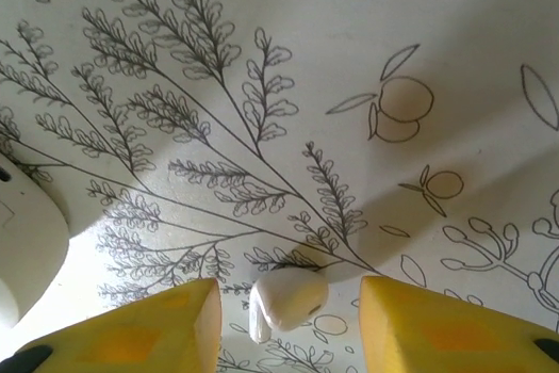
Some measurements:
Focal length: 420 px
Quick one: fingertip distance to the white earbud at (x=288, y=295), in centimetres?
about 0.4 centimetres
